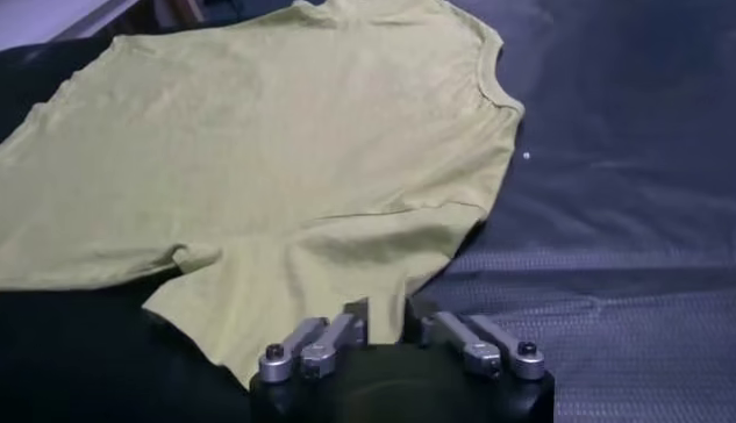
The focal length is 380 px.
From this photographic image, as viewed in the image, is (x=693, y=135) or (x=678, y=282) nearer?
(x=678, y=282)

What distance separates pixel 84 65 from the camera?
1.916 feet

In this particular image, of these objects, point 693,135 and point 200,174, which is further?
point 200,174

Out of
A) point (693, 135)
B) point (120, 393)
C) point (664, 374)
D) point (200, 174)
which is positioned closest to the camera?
point (664, 374)

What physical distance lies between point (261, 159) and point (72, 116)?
30.5 centimetres

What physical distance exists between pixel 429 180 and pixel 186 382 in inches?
8.43

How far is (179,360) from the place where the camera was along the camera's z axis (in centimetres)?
24.0

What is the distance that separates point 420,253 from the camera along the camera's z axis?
0.256 m

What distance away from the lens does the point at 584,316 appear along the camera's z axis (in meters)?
0.215

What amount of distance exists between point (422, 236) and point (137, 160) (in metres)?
0.309

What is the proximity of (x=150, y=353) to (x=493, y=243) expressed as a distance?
0.237 m

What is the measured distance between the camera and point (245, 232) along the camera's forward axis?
299 millimetres

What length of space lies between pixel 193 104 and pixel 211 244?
0.230m

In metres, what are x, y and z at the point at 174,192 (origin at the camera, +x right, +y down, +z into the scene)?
(-0.175, -0.017, 0.347)

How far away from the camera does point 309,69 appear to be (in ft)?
1.471

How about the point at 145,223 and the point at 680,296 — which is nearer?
the point at 680,296

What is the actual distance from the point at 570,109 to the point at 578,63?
7.6 cm

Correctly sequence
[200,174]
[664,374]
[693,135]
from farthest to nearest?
[200,174]
[693,135]
[664,374]

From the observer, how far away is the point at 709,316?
0.669ft

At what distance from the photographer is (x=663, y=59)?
13.84 inches

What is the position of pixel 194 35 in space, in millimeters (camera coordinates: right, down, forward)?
(-262, -266, 580)

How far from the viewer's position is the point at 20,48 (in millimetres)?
682

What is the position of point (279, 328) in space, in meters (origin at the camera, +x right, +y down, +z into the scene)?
(-0.060, 0.079, 0.258)
